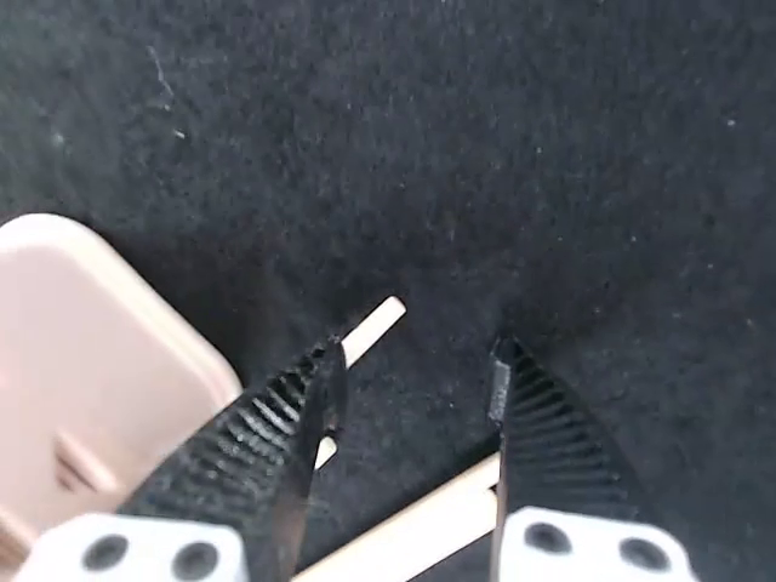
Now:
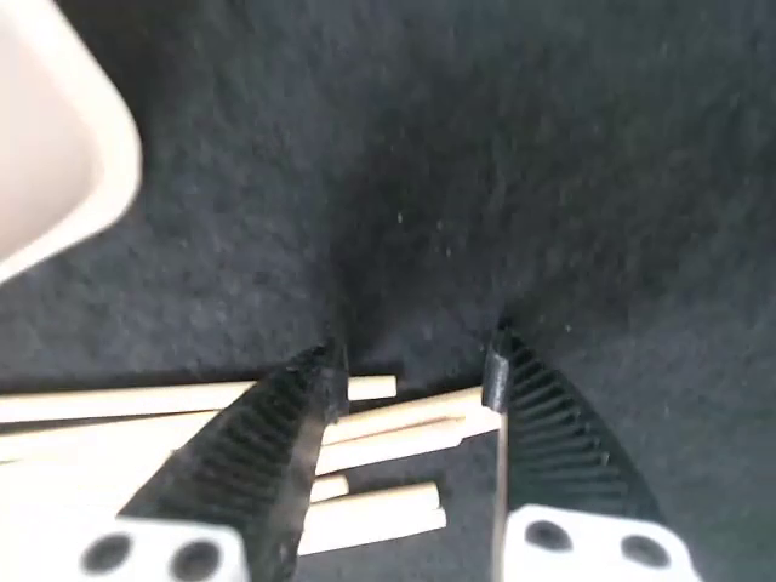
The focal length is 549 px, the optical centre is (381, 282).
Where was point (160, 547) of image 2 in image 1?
on the gripper
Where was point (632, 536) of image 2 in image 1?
on the gripper
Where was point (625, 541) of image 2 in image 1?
on the gripper
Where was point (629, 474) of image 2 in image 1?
on the gripper
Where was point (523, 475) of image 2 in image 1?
on the gripper
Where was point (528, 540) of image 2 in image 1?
on the gripper
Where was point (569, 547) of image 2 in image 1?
on the gripper
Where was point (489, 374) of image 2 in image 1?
on the gripper
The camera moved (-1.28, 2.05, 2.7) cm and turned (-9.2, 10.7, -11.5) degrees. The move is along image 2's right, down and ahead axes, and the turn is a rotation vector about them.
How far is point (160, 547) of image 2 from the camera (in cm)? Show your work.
Match in image 1: it moves with the camera, so can't triangulate
Estimated depth ≈ 7.4 cm
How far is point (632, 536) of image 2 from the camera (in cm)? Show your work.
Match in image 1: it moves with the camera, so can't triangulate
Estimated depth ≈ 7.7 cm
